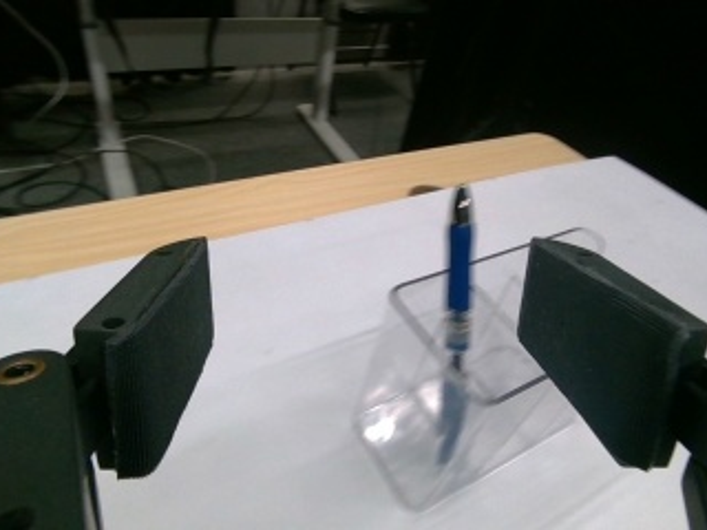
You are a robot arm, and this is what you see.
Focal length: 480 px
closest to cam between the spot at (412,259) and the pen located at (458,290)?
pen located at (458,290)

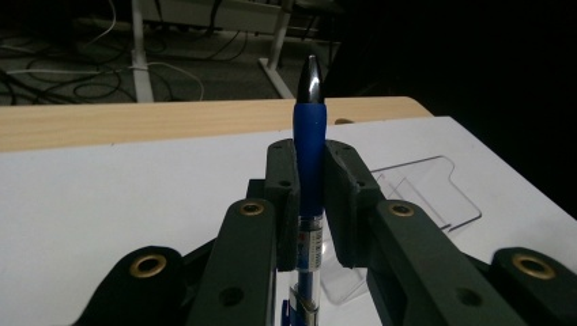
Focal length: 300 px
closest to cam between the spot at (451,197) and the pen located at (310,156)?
pen located at (310,156)

